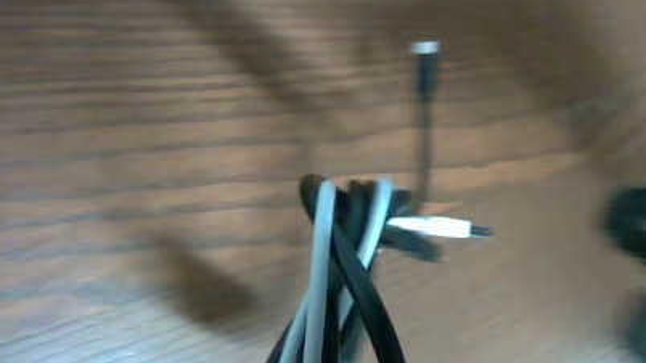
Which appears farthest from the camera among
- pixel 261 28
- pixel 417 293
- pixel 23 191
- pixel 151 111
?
pixel 417 293

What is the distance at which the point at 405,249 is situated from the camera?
0.296 m

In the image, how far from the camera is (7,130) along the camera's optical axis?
0.218m

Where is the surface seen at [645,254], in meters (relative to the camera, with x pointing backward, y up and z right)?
(-0.160, -0.024, 0.108)

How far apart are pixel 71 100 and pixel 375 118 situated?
0.144 metres

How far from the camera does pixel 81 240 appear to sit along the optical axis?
22.6 cm

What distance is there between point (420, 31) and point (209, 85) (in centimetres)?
13.0

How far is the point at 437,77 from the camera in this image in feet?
1.030

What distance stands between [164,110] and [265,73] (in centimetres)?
5.1

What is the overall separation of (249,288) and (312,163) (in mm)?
70

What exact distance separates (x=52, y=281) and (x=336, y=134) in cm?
14.4

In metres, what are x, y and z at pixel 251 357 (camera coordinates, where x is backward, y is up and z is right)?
(-0.253, -0.085, -0.034)

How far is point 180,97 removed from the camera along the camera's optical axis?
24.7cm

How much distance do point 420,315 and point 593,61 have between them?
0.246m

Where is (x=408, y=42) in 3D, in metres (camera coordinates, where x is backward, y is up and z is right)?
(-0.305, 0.081, 0.051)

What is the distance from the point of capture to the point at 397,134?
0.978 ft

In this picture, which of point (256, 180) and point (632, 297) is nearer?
point (256, 180)

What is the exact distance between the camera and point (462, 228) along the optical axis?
0.315 meters

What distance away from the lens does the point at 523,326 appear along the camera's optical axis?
1.098 ft

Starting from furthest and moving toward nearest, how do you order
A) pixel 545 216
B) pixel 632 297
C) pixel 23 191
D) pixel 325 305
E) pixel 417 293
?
pixel 632 297
pixel 545 216
pixel 417 293
pixel 23 191
pixel 325 305

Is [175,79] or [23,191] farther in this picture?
[175,79]

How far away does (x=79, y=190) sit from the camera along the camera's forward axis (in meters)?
0.227

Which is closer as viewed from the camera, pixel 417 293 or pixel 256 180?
pixel 256 180
